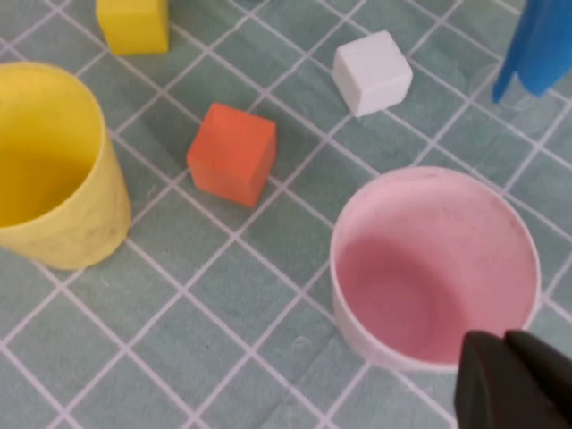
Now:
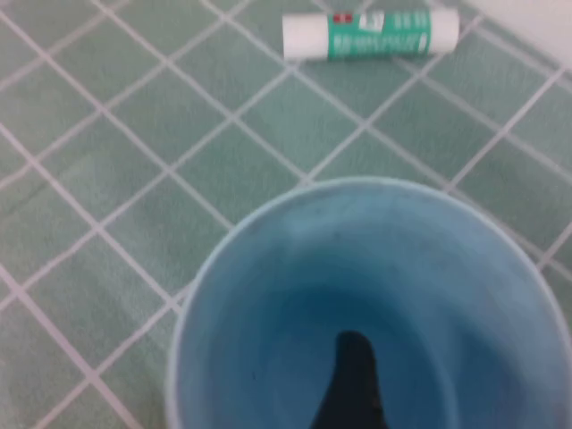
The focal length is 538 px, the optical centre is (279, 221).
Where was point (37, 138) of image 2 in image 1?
out of view
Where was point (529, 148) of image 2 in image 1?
out of view
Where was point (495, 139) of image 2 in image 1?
out of view
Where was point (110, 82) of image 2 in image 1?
out of view
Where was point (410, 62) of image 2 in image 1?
out of view
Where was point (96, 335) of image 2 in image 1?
out of view
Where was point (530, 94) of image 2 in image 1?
out of view
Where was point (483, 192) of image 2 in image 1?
out of view
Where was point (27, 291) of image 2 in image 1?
out of view
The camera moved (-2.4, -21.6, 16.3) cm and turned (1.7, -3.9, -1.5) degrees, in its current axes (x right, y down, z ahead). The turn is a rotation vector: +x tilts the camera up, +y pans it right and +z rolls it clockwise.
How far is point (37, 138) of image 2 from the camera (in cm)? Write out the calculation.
Same point in image 1: out of view, so can't triangulate
Depth by eye ≈ 28.2 cm
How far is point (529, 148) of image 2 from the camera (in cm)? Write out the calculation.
Same point in image 1: out of view, so can't triangulate
Depth by eye ≈ 27.5 cm
